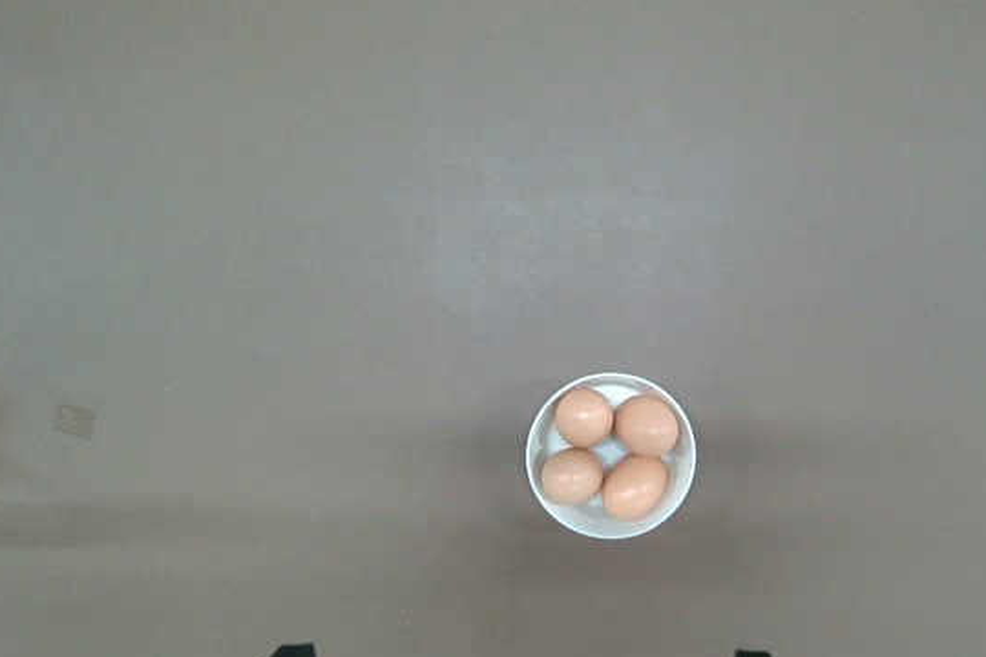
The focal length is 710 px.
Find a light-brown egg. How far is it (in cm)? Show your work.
Position in the image: (570, 473)
Opposite edges: (541, 477), (601, 477)
Size in pixels = 601 - 541 = 60 px
True size ≈ 4.3 cm
Depth = focal length * true size / size in pixels = 710 * 4.3 / 60 = 50.9 cm
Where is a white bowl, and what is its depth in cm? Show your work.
Position in the image: (587, 519)
Opposite edges: (526, 456), (694, 456)
Size in pixels = 694 - 526 = 168 px
True size ≈ 11.9 cm
Depth = focal length * true size / size in pixels = 710 * 11.9 / 168 = 50.3 cm
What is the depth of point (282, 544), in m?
0.555
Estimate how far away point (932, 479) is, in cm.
54.3
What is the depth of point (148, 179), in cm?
52.0
